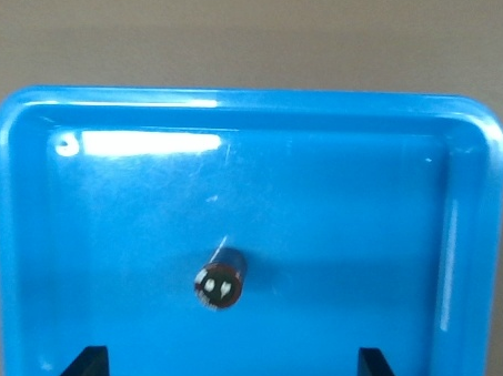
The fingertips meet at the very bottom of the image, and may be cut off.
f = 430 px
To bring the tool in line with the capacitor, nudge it left.
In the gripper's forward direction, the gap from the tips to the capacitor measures 10.3 cm.
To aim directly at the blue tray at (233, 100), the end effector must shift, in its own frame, up.
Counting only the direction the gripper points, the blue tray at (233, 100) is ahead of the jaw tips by 11.2 cm.
